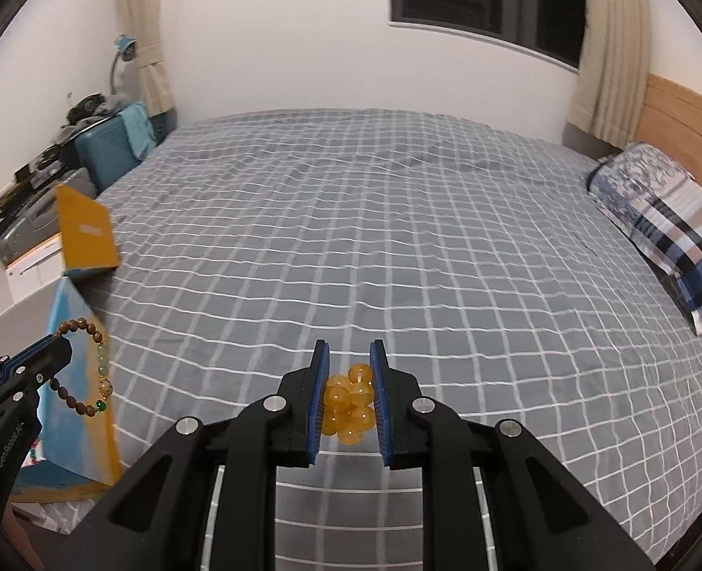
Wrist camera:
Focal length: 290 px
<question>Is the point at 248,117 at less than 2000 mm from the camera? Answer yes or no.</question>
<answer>yes</answer>
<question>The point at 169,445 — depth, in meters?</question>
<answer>about 0.051 m</answer>
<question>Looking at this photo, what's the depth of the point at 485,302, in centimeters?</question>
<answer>about 36.2 cm</answer>
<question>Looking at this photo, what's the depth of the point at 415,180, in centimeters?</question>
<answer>about 66.7 cm</answer>
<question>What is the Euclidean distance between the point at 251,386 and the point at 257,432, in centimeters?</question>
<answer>about 23.8 cm</answer>
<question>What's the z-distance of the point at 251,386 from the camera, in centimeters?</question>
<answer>about 27.5 cm</answer>
